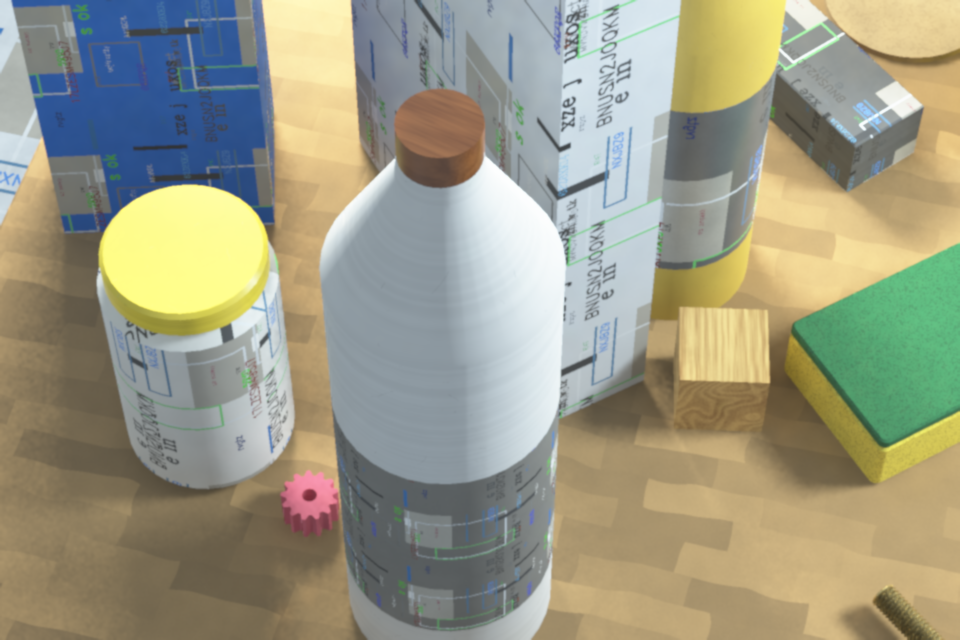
<question>Say which is more distant from the camera: the block at [721, 369] or the bottle at [445, 385].</question>
<answer>block</answer>
<question>is the camera less than 2300mm away from the jar at [197, 335]
Reply YES or NO.</question>
<answer>YES.</answer>
<question>How far back from the lens is the gear at [310, 503], in mm?</question>
<answer>1061</answer>
<question>From this vantage point, how far off is pixel [617, 134], in mm?</question>
<answer>954</answer>
<question>Is pixel [13, 38] located more distant from the camera compared to pixel [382, 560]? Reply YES or NO.</question>
<answer>YES.</answer>
